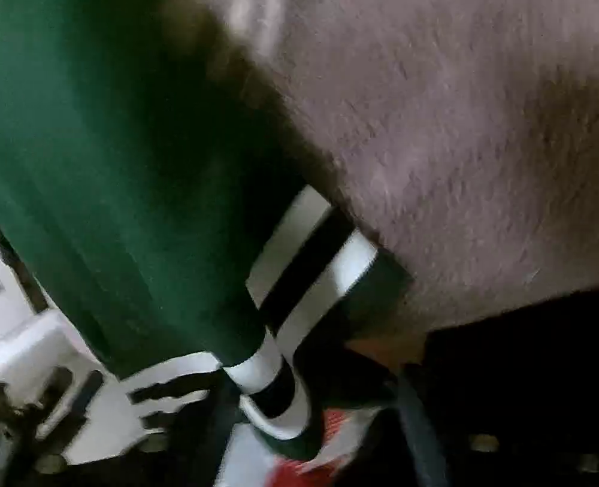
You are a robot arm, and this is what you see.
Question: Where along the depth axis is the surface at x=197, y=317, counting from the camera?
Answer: approximately 10.4 cm

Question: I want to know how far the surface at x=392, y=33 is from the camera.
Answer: approximately 7.8 cm

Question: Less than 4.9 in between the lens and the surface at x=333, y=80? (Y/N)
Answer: Y

